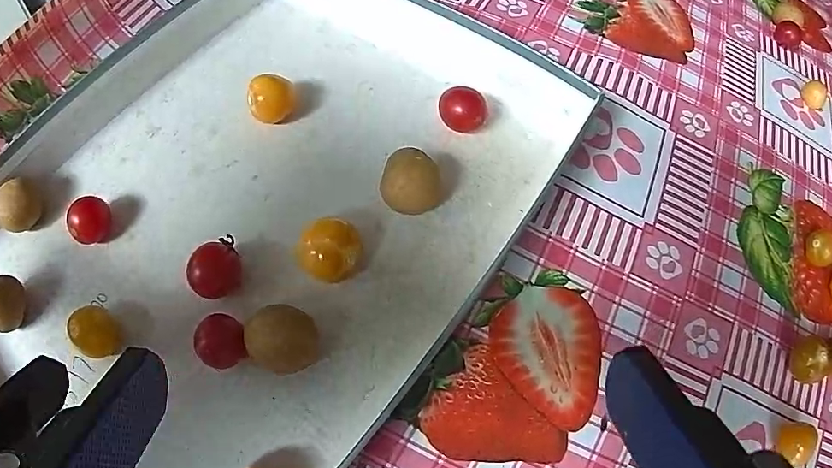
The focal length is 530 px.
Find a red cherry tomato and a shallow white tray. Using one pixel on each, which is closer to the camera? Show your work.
Red cherry tomato: pixel (215, 265), depth ≈ 19.0 cm
Shallow white tray: pixel (157, 133), depth ≈ 24.6 cm
Comparison: 19.0 < 24.6
Answer: red cherry tomato
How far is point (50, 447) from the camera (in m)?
0.06
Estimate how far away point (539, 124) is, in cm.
24.4
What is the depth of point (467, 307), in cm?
16.8
